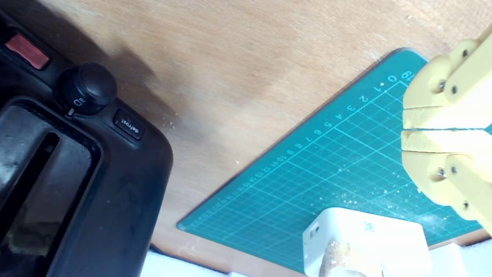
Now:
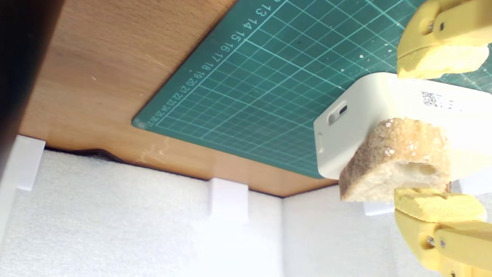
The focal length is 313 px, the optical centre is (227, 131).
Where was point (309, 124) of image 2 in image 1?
[300, 235]
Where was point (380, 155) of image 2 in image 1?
[329, 263]
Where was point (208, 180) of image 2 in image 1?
[227, 273]
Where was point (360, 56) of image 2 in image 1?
[320, 198]
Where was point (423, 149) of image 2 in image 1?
[352, 262]
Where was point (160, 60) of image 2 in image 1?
[200, 192]
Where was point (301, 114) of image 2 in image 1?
[292, 228]
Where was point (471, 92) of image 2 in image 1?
[402, 222]
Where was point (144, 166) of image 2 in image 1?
[179, 258]
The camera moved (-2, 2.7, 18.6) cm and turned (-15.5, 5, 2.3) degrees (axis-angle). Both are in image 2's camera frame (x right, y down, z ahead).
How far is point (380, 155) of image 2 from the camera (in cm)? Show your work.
Match in image 1: (329, 263)
Lens distortion: small
Without the rotation = (329, 263) rotated by (15.5, -5, -2.3) degrees = (297, 166)
Parallax in x = 297 - 380 = -83 px
Pixels from centre = 297 - 227 = 70 px
Depth = (focal length · move right - pixels from centre · move ahead) / parallax = (313 · (-2) - 70 · 18.6) / (-83) = (-626 - 1302) / (-83) = -1928 / (-83) = 23.2 cm
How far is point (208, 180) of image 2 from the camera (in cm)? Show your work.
Match in image 1: (227, 273)
Lens distortion: small
Without the rotation = (227, 273) rotated by (15.5, -5, -2.3) degrees = (204, 181)
Parallax in x = 204 - 208 = -4 px, too small to triangulate
Depth by eye ≈ 55.1 cm
